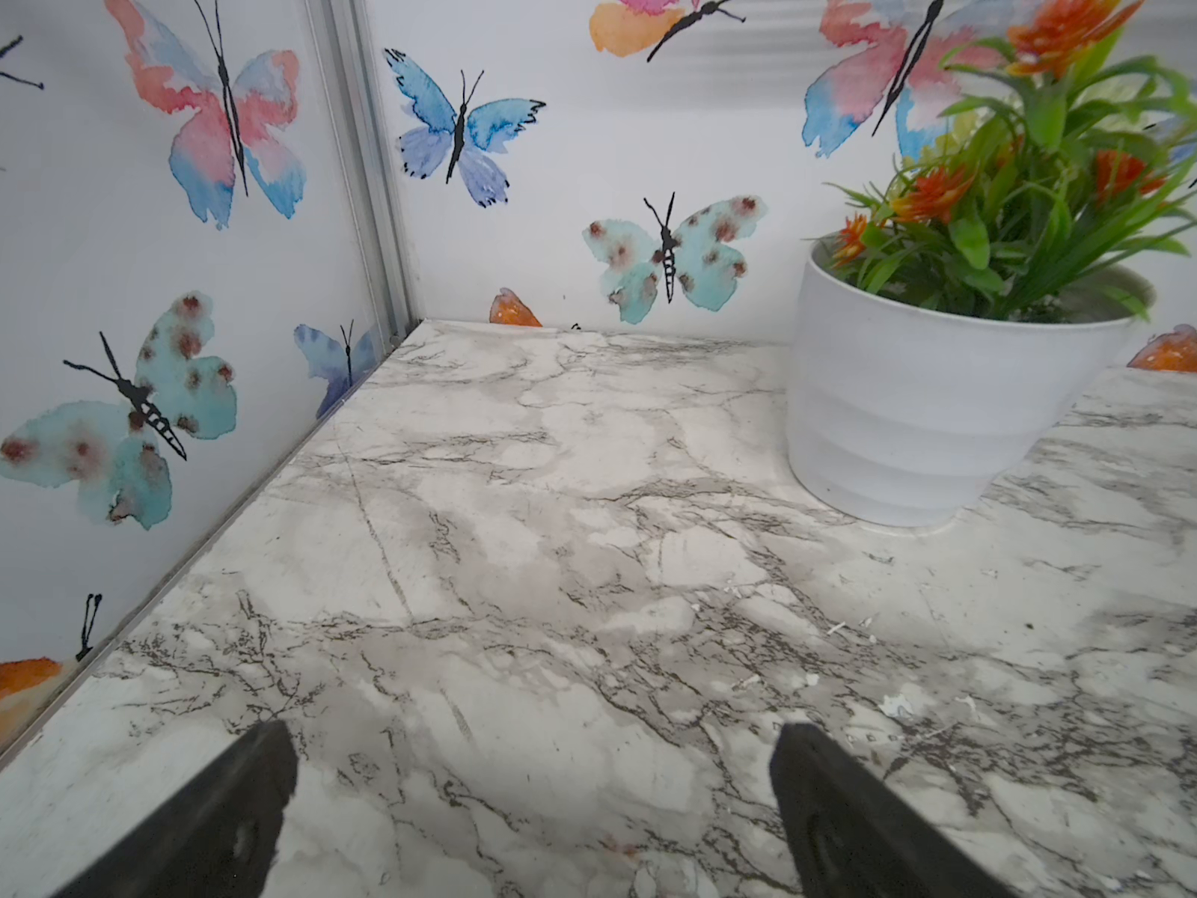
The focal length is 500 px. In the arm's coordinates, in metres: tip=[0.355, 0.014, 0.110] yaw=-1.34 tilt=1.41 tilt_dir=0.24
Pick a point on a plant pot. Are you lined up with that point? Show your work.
Plant pot: at (926, 397)
Spot straight below the gripper: below the image
Gap right in the image ≈ 0.170 m
Gap up in the image ≈ 0.140 m
Image right, in the arm's axes = (cos(yaw), sin(yaw)) = (cos(-1.34), sin(-1.34)) = (0.229, -0.973)
Image up, in the arm's axes = (-sin(yaw), cos(yaw)) = (0.973, 0.229)
Move = gap right * image right + gap up * image up = 0.170 * (0.229, -0.973) + 0.140 * (0.973, 0.229) = (0.175, -0.133) m
Goal = tip + move = (0.355, 0.014) + (0.175, -0.133) = (0.530, -0.119) m
Length of the move = sqrt(0.175^2 + (-0.133)^2) = 0.220 m
Lined up (within 0.02 m)? 0.220 >= 0.02, so no
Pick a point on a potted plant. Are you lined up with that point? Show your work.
Potted plant: at (971, 301)
Spot straight below the gripper: below the image
Gap right in the image ≈ 0.176 m
Gap up in the image ≈ 0.148 m
Image right, in the arm's axes = (cos(yaw), sin(yaw)) = (cos(-1.34), sin(-1.34)) = (0.229, -0.973)
Image up, in the arm's axes = (-sin(yaw), cos(yaw)) = (0.973, 0.229)
Move = gap right * image right + gap up * image up = 0.176 * (0.229, -0.973) + 0.148 * (0.973, 0.229) = (0.184, -0.137) m
Goal = tip + move = (0.355, 0.014) + (0.184, -0.137) = (0.539, -0.123) m
Length of the move = sqrt(0.184^2 + (-0.137)^2) = 0.229 m
Lined up (within 0.02 m)? 0.229 >= 0.02, so no
